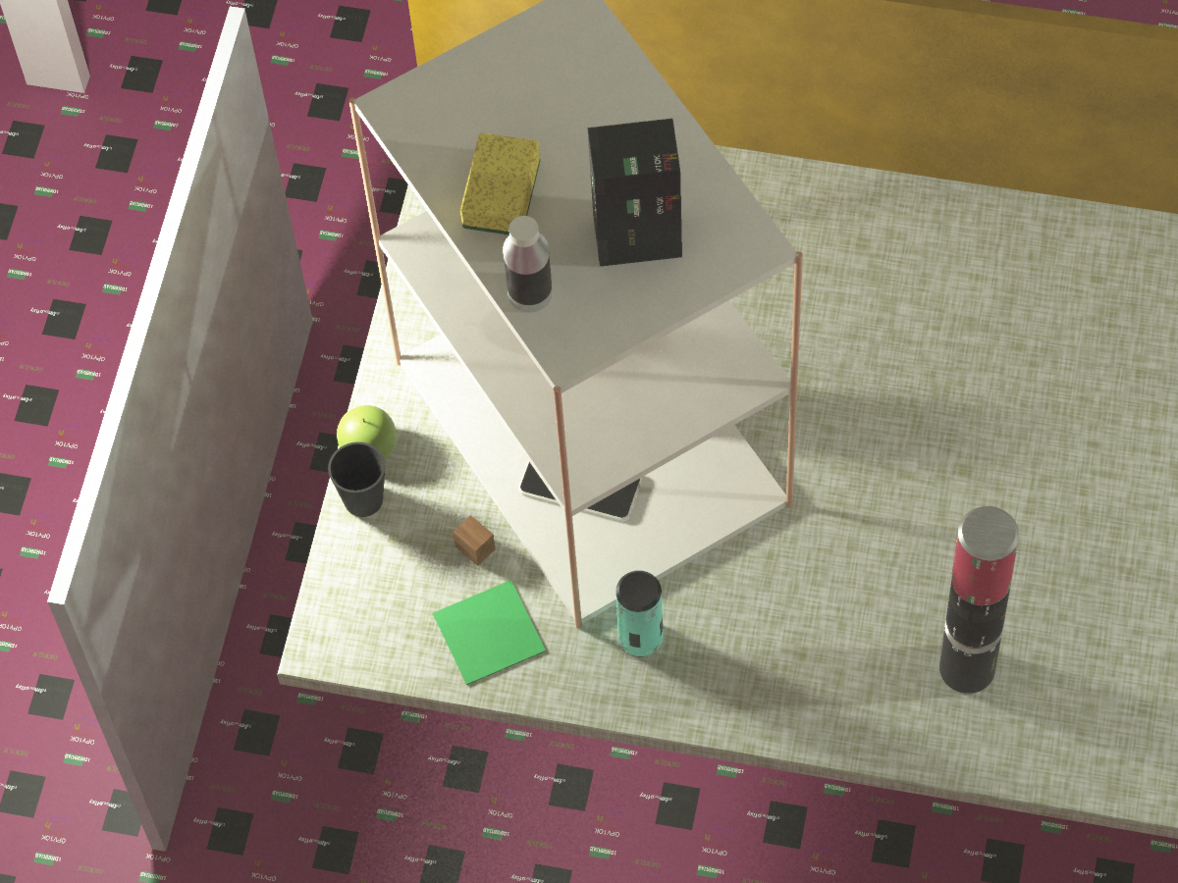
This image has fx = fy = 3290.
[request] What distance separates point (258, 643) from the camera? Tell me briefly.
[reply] Point (258, 643) appears at a camera distance of 4.68 meters.
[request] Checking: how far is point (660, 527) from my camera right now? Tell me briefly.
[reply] The depth at point (660, 527) is 3.98 meters.
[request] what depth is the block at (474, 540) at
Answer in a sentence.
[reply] Measured from the camera, the block at (474, 540) is 3.95 meters away.
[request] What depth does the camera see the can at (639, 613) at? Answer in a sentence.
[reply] The can at (639, 613) lies at roughly 3.80 meters from the camera.
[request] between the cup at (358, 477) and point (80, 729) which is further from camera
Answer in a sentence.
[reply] Of the two, the cup at (358, 477) and point (80, 729), the farther is point (80, 729).
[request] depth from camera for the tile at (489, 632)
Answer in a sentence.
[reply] Looking through the camera, the tile at (489, 632) is about 3.93 meters away.
